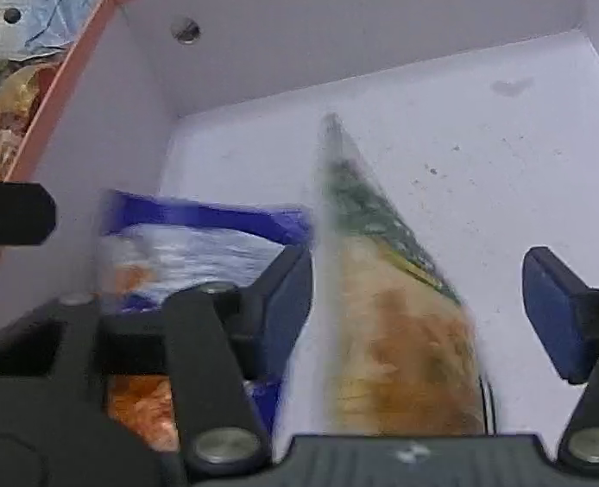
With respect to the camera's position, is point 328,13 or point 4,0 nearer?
point 328,13

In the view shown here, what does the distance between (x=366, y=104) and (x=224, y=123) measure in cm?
10.4

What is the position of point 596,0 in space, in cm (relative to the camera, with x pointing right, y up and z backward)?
(17.8, 14.3, -33.7)

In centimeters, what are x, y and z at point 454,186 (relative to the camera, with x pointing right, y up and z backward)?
(8.7, 3.1, -35.3)

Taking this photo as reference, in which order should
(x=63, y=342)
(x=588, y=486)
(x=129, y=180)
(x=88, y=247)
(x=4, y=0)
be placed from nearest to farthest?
(x=588, y=486)
(x=63, y=342)
(x=88, y=247)
(x=129, y=180)
(x=4, y=0)

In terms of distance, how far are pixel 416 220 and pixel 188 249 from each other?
0.125 m

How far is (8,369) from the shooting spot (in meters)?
0.085

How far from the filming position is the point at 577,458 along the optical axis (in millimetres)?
57

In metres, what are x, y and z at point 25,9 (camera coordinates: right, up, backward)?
(-0.285, 0.217, -0.576)

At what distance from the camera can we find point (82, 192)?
338mm

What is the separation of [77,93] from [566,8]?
31.6 centimetres

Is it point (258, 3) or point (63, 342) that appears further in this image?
point (258, 3)

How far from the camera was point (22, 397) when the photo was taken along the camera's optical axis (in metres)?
0.069

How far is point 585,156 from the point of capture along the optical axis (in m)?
0.331

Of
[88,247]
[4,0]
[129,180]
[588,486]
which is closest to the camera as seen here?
[588,486]

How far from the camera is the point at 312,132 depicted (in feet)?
1.373

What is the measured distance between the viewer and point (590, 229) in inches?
11.94

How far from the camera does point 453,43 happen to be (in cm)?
41.0

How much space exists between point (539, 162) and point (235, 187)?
18.8cm

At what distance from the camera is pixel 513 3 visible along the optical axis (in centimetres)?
38.1

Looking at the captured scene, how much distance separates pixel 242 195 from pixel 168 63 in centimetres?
11.6

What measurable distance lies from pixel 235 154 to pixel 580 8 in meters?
0.253

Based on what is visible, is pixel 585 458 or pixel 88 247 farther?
pixel 88 247
